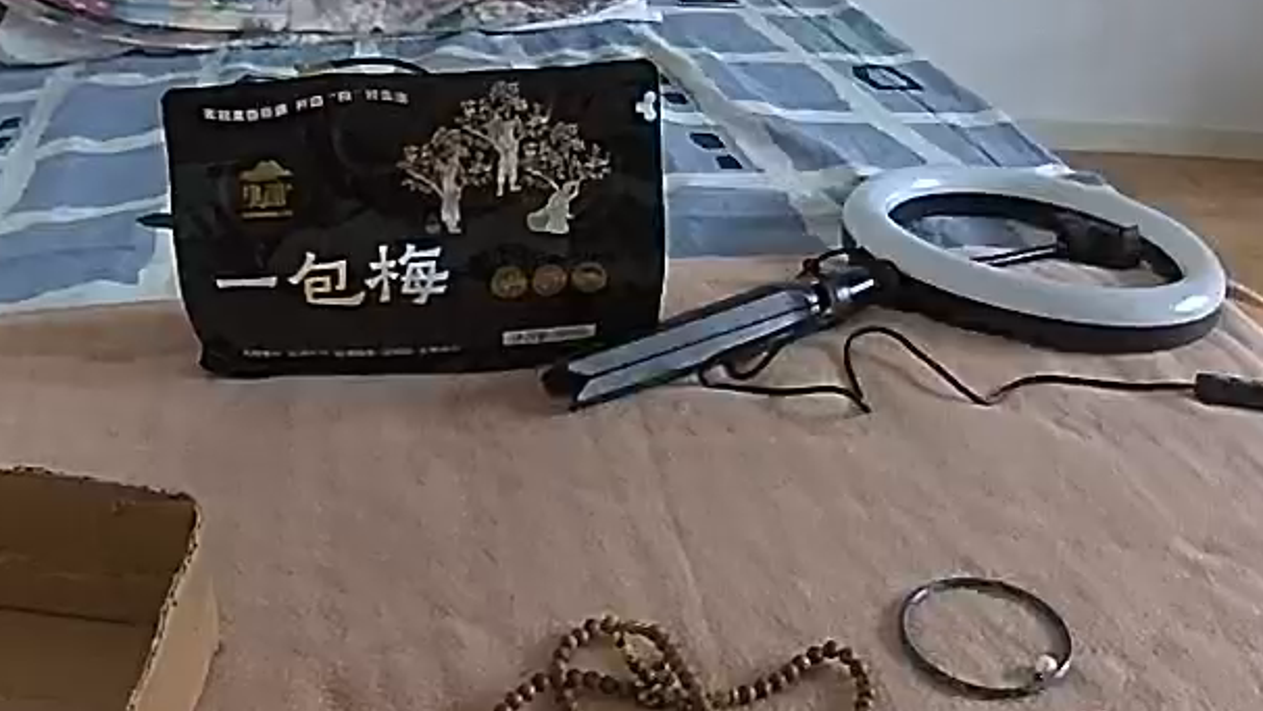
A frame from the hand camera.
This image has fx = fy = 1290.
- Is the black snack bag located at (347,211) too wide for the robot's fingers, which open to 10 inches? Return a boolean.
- false
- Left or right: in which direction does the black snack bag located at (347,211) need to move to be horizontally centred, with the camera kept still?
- right
